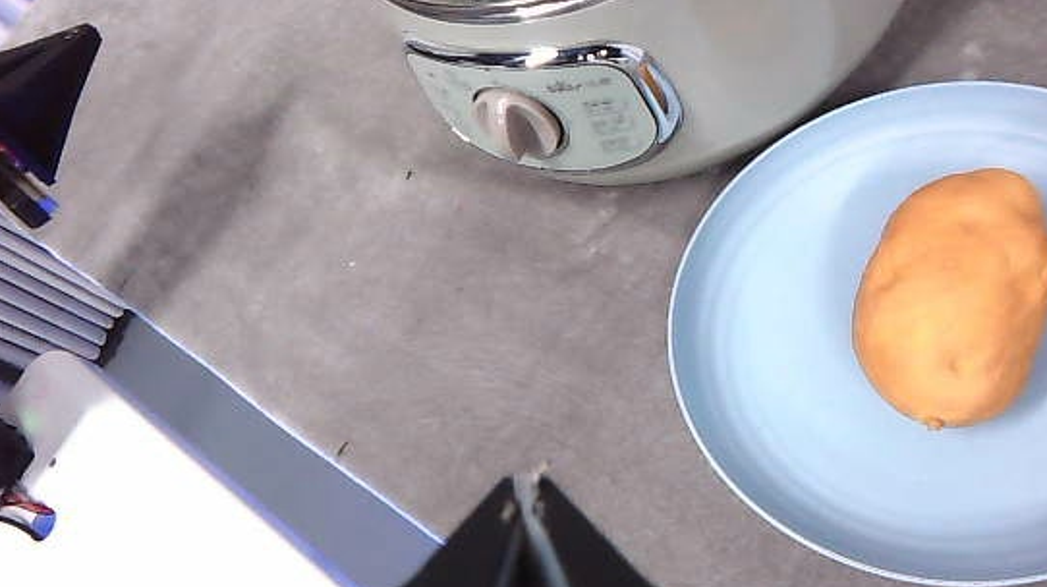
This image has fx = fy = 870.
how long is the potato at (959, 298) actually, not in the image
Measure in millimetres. 92
